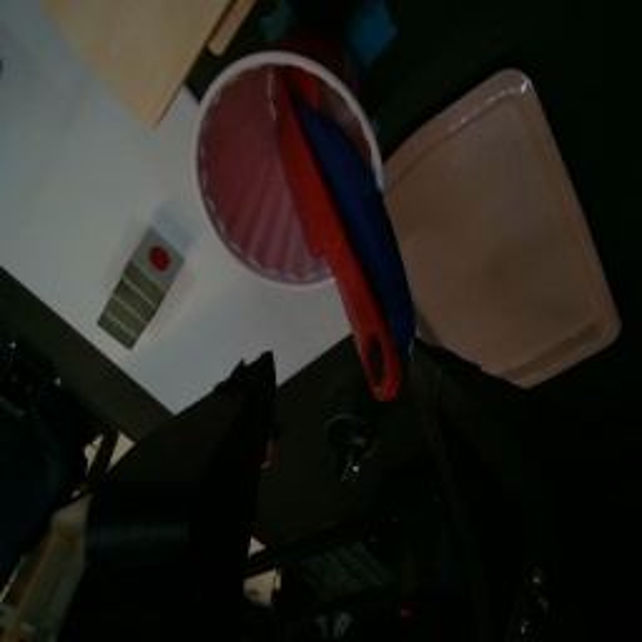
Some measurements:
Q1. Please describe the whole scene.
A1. A round pink container with a white rim holds a red-handled utensil and a blue one, seen from a gripper whose dark fingers reach in from the bottom. A tan tray lies to the right, and a white surface on the left has a small grey object with a red dot on it. The rest of the scene is mostly dark.

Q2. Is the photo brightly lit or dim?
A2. The photo is dim, with many areas in deep shadow.

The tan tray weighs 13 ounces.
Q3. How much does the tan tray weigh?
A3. The tan tray weighs 13 ounces.

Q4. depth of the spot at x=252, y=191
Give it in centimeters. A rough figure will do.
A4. 24 cm

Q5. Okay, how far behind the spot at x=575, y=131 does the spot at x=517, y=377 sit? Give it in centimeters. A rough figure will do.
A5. 11 cm

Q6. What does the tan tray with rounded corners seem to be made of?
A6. Probably plastic

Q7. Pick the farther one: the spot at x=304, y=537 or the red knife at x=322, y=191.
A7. the spot at x=304, y=537

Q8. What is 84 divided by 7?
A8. 84 divided by 7 is 12.

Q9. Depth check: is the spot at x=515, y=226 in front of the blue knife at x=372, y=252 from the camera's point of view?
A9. no

